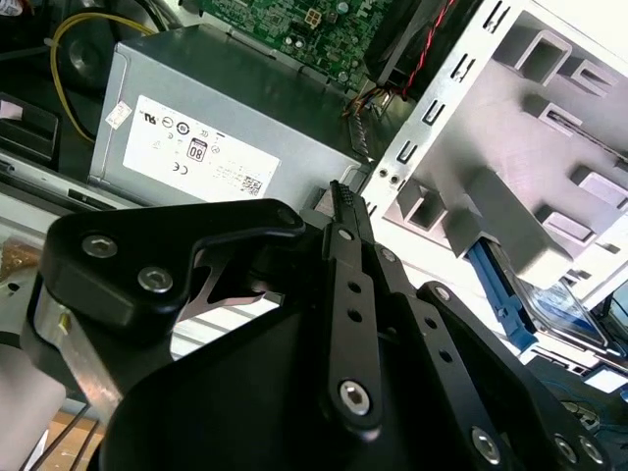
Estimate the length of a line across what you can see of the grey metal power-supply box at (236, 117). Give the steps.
True span ≈ 14.2 cm
Edges: (103, 113), (344, 121)
Apparent span = √((344 - 103)² + (121 - 113)²) = 241 px
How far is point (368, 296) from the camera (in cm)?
9.3
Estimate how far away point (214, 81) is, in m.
0.200
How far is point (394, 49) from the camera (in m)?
0.176
